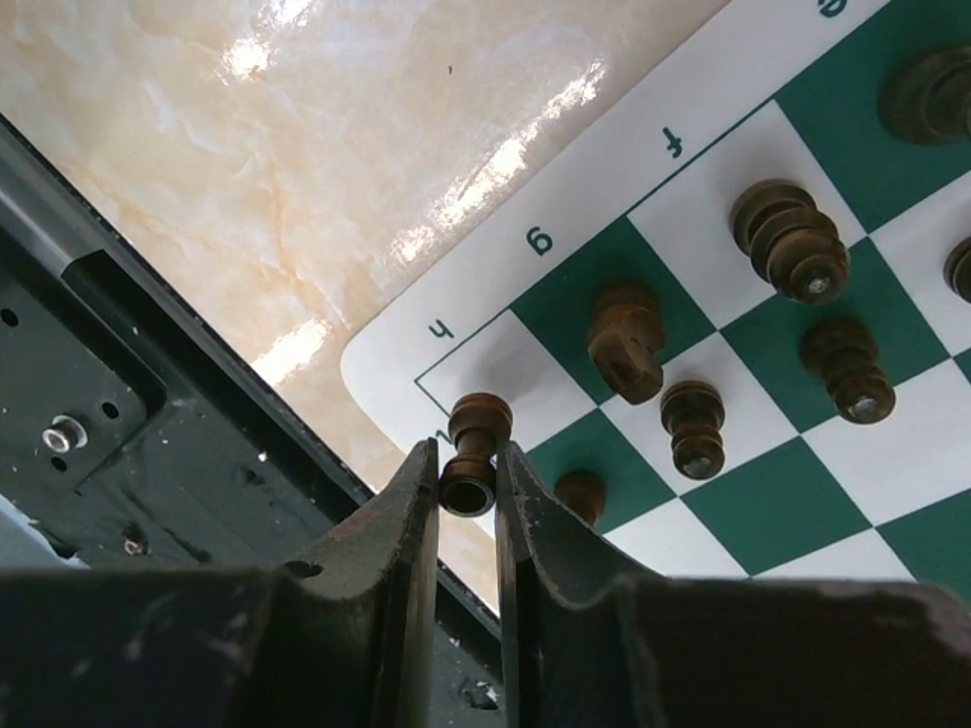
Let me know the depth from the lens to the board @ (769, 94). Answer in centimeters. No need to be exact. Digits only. 12
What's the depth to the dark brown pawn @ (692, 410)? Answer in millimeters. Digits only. 146
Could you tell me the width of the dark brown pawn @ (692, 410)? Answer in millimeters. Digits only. 12
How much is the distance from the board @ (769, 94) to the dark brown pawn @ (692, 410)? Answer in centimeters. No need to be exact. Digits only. 7
